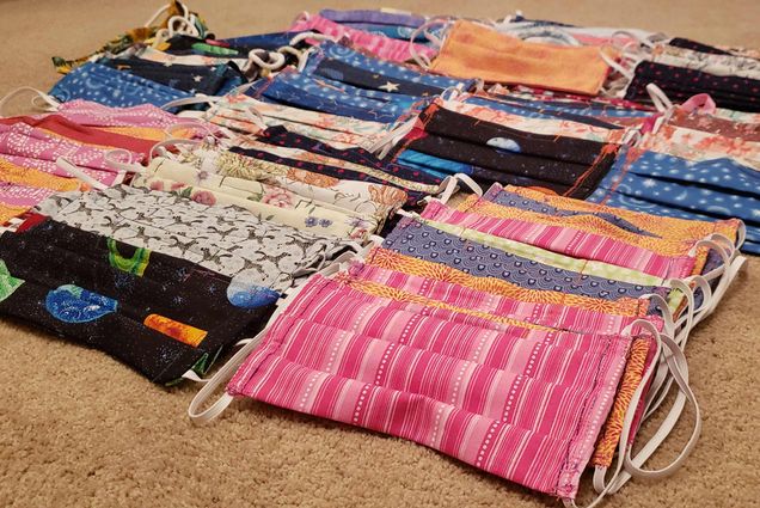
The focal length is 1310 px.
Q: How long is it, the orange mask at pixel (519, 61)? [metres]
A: About 0.18 m.
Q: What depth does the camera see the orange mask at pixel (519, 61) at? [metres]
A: About 1.43 m.
